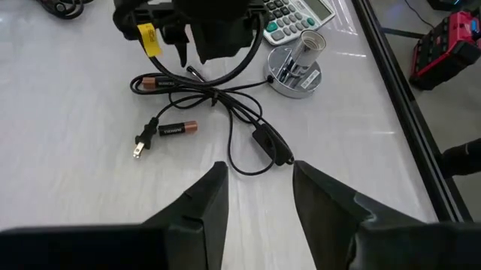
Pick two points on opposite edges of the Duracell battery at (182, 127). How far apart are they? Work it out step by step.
Actual size ≈ 4.9 cm
Edge pixels: (159, 130), (197, 126)
Size in pixels = √((197 - 159)² + (130 - 126)²) = 38 px
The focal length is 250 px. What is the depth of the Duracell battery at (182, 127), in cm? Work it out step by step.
Distance from the camera = focal length × actual size / size in pixels = 250 × 4.9 / 38 = 32.2 cm
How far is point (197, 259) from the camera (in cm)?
5.4
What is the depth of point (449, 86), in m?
1.99
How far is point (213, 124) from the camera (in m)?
0.35
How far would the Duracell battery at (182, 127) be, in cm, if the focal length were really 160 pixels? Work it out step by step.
Distance from the camera = focal length × actual size / size in pixels = 160 × 4.9 / 38 = 20.6 cm
